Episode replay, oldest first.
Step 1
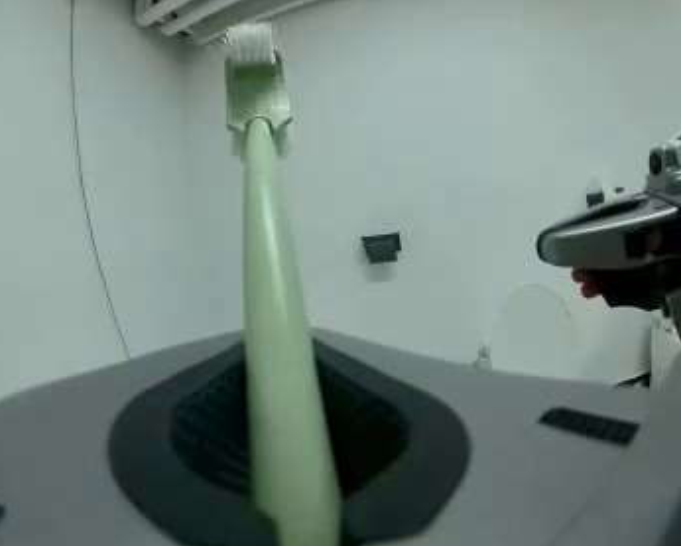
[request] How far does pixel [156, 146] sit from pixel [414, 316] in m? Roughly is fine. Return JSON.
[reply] {"answer_m": 1.6}
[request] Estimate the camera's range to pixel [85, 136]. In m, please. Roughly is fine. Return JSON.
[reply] {"answer_m": 0.9}
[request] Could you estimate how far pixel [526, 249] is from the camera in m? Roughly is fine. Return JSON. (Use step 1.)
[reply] {"answer_m": 1.4}
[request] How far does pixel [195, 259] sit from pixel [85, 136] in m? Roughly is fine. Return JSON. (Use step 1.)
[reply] {"answer_m": 0.9}
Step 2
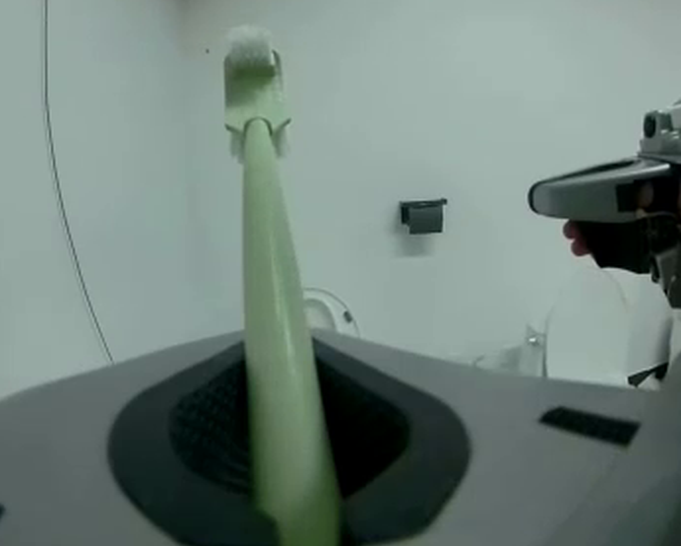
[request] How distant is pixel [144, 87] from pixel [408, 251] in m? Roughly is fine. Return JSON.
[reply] {"answer_m": 1.3}
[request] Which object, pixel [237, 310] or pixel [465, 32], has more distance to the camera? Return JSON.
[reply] {"answer": "pixel [237, 310]"}
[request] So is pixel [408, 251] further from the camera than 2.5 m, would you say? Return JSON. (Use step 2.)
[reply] {"answer": false}
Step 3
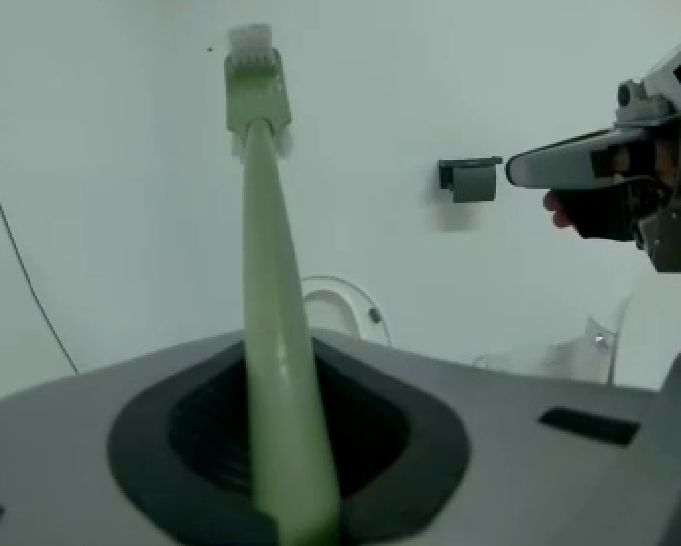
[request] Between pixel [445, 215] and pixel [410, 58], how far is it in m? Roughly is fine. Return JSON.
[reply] {"answer_m": 0.5}
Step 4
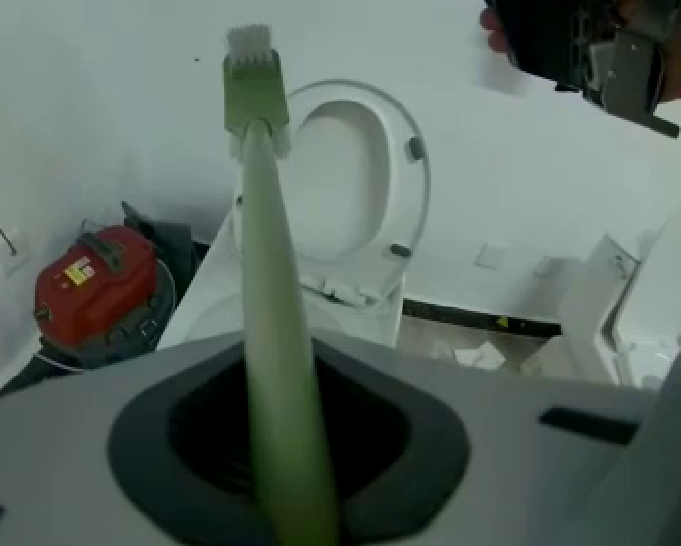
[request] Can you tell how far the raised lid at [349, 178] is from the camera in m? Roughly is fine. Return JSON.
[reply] {"answer_m": 0.5}
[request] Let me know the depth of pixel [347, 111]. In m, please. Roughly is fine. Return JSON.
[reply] {"answer_m": 0.5}
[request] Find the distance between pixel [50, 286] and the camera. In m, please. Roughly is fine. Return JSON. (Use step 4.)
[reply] {"answer_m": 0.4}
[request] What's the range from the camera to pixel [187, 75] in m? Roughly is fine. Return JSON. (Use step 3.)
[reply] {"answer_m": 0.9}
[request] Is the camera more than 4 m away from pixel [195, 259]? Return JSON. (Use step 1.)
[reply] {"answer": false}
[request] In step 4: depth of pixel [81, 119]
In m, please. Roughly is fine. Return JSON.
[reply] {"answer_m": 0.5}
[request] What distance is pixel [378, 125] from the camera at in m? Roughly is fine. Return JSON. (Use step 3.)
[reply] {"answer_m": 0.9}
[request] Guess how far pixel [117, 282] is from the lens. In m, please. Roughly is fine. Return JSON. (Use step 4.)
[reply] {"answer_m": 0.5}
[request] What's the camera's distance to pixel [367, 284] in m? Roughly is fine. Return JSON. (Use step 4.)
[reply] {"answer_m": 0.6}
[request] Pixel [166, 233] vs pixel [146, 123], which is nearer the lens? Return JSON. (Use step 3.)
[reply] {"answer": "pixel [146, 123]"}
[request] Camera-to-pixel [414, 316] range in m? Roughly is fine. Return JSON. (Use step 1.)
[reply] {"answer_m": 1.5}
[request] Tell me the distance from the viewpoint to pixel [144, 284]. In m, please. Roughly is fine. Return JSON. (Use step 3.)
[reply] {"answer_m": 0.9}
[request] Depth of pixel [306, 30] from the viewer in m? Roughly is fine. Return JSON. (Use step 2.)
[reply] {"answer_m": 1.0}
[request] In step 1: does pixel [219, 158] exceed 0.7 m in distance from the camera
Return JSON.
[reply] {"answer": true}
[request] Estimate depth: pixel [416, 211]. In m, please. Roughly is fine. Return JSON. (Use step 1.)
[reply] {"answer_m": 1.4}
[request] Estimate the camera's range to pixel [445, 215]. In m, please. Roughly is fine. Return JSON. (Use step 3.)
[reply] {"answer_m": 1.0}
